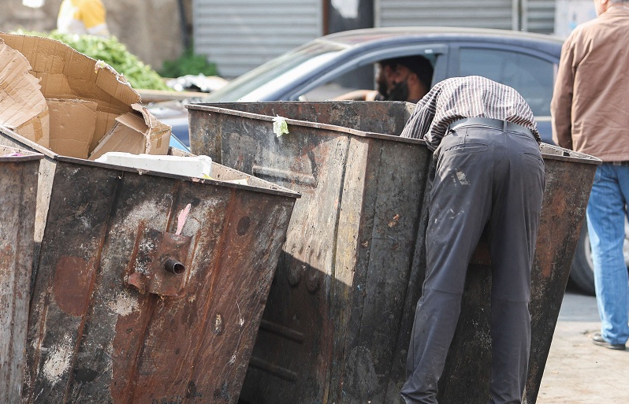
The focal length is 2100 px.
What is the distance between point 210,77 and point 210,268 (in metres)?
16.6

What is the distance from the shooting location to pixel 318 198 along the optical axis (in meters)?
7.90

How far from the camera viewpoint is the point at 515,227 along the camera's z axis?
7656mm

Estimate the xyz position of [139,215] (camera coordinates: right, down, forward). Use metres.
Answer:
(-0.56, 0.04, 6.73)

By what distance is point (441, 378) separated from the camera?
812cm

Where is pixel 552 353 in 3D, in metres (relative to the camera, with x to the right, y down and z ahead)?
(1.34, 0.85, 11.81)

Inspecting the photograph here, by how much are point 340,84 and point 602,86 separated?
2882 millimetres

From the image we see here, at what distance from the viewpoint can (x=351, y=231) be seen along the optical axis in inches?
300

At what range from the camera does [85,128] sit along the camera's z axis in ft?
28.7

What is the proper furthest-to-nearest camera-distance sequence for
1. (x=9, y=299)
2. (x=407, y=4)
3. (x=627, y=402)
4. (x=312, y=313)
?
(x=407, y=4), (x=627, y=402), (x=312, y=313), (x=9, y=299)

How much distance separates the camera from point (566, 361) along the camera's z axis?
37.8 ft

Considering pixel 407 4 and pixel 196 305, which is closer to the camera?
pixel 196 305

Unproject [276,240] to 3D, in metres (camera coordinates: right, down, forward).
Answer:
(-0.13, 0.13, 7.16)

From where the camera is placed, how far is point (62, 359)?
21.9 ft

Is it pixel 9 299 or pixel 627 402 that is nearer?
pixel 9 299

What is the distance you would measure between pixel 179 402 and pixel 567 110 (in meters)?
5.29

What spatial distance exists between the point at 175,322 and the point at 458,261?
116 centimetres

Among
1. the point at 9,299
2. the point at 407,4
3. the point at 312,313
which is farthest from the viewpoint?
the point at 407,4

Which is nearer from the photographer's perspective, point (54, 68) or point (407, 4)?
point (54, 68)

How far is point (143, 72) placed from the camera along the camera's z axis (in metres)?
17.1

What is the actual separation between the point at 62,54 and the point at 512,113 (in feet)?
6.54

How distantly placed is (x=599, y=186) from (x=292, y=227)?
3.96 metres

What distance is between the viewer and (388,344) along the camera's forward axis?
7.84 meters
